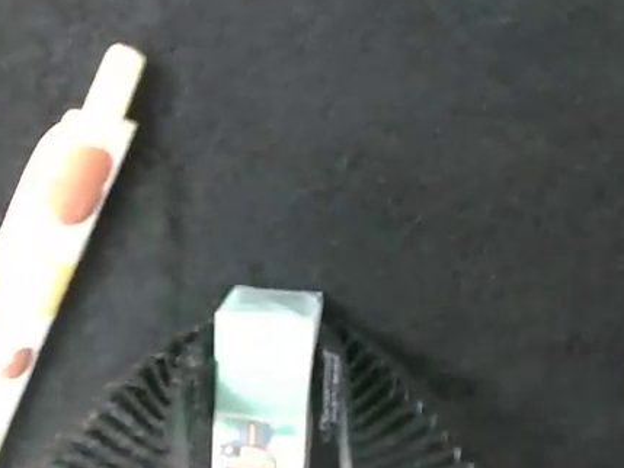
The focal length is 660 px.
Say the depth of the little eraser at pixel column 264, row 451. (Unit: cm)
Its depth is about 12.0 centimeters.

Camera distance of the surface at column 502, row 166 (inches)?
It's roughly 4.8 inches from the lens.

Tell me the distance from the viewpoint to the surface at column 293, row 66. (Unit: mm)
Close to 120 millimeters.

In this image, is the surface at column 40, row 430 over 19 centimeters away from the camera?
no

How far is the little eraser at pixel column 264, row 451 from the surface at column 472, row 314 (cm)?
Just about 4.8 centimeters.

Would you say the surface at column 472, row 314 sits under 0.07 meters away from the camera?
no

